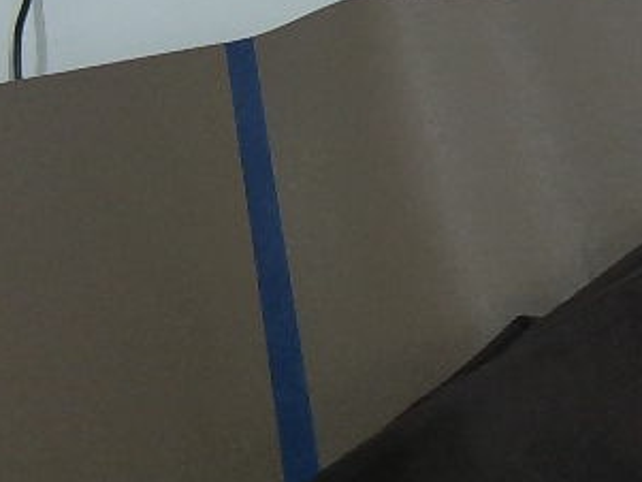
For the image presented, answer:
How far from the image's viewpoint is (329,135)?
0.330 meters

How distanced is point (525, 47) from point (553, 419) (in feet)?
0.432

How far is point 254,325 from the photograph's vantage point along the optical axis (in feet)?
1.002

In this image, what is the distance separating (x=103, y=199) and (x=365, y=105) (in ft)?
0.296

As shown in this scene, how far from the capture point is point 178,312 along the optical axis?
1.020 feet

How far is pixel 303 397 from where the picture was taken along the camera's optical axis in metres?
0.294

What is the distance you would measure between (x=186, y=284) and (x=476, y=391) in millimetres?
96

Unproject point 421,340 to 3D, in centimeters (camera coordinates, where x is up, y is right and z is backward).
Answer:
(-2.9, 3.0, -29.7)

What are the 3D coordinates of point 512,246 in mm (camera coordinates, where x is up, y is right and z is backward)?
(-2, 60, -306)

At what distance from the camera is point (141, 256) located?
0.320 metres

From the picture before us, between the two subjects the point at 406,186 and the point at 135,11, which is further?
the point at 135,11

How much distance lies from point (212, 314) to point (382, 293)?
0.170ft

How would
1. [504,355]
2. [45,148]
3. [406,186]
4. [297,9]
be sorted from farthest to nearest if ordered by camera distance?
1. [297,9]
2. [45,148]
3. [406,186]
4. [504,355]

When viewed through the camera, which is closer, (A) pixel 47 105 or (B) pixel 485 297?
(B) pixel 485 297

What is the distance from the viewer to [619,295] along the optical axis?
0.947 feet

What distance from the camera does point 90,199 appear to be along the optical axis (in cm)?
33.2

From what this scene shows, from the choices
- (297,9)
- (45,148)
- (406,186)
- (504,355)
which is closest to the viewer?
(504,355)

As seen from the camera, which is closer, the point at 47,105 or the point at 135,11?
the point at 47,105

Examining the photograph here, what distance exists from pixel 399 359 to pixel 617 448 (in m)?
0.067

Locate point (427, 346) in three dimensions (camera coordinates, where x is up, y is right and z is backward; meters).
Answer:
(-0.031, 0.032, -0.296)

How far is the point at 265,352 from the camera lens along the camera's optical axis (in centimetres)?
30.1

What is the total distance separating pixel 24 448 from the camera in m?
0.299

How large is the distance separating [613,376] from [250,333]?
0.351 ft
